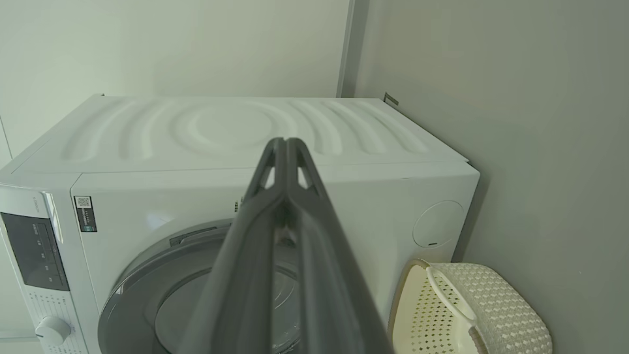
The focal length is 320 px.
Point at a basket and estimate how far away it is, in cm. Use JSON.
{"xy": [461, 309], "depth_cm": 43.8}
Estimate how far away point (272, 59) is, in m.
0.988
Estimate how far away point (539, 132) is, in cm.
45.0
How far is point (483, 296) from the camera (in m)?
0.453
